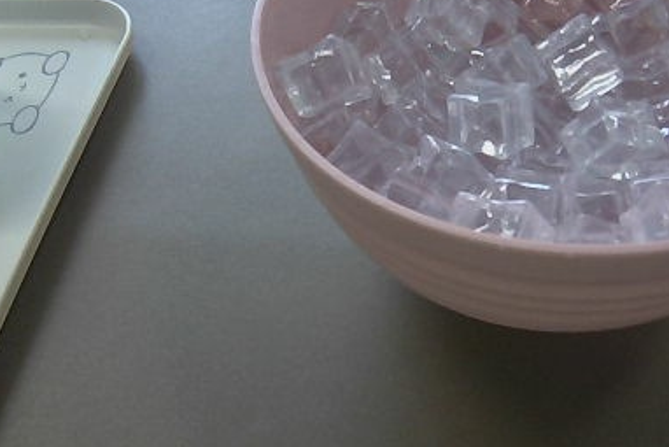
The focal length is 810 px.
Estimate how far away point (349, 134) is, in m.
0.272
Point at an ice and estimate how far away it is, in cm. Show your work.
Pixel: (489, 113)
Edge pixels: (449, 118), (533, 118)
Size in pixels = 533 - 449 = 84 px
Actual size ≈ 3.0 cm
Distance from the camera = focal length * actual size / size in pixels = 810 * 3.0 / 84 = 28.9 cm
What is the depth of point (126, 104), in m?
0.404
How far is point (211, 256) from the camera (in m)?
0.341
